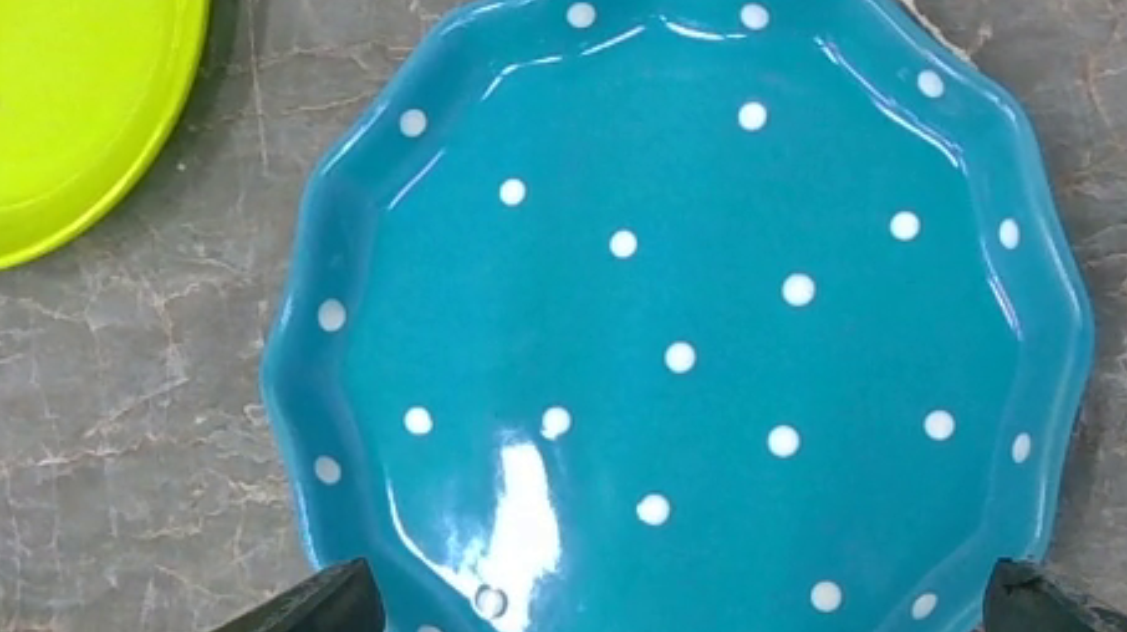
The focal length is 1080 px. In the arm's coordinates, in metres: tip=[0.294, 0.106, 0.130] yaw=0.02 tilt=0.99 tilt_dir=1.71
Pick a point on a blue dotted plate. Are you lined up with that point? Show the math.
Blue dotted plate: at (677, 354)
Spot straight below the gripper: (768, 575)
Gap right in the image: about -0.022 m
Gap up in the image: about 0.054 m
Image right, in the arm's axes = (cos(yaw), sin(yaw)) = (cos(0.02), sin(0.02)) = (1.000, 0.020)
Image up, in the arm's axes = (-sin(yaw), cos(yaw)) = (-0.020, 1.000)
Move = gap right * image right + gap up * image up = -0.022 * (1.000, 0.020) + 0.054 * (-0.020, 1.000) = (-0.023, 0.054) m
Target = tip + move = (0.294, 0.106) + (-0.023, 0.054) = (0.271, 0.160) m
Length of the move = sqrt((-0.023)^2 + 0.054^2) = 0.059 m
Lined up (within 0.02 m)? 0.059 >= 0.02, so no
